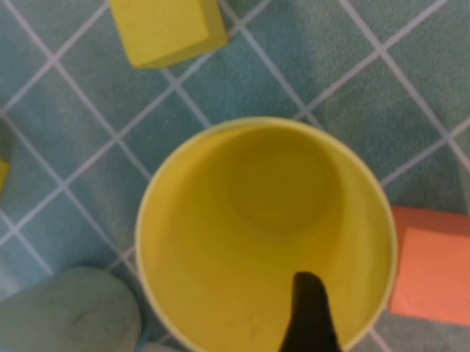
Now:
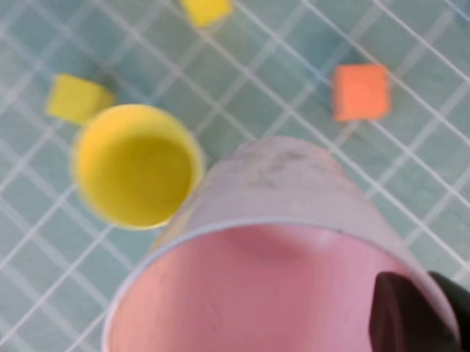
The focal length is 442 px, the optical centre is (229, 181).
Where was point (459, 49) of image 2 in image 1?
out of view
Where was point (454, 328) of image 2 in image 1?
on the gripper
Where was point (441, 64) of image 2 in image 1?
out of view
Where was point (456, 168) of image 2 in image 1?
out of view
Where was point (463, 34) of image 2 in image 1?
out of view
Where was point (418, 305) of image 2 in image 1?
on the gripper
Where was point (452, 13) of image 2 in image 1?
out of view
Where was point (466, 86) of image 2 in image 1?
out of view
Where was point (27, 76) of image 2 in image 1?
out of view
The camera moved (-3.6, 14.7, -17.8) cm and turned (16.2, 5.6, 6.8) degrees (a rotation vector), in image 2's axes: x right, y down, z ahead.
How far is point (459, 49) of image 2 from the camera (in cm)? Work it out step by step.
Same point in image 1: out of view, so can't triangulate
Estimated depth ≈ 40.0 cm
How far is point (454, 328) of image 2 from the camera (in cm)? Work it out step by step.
Same point in image 1: it moves with the camera, so can't triangulate
Estimated depth ≈ 8.9 cm
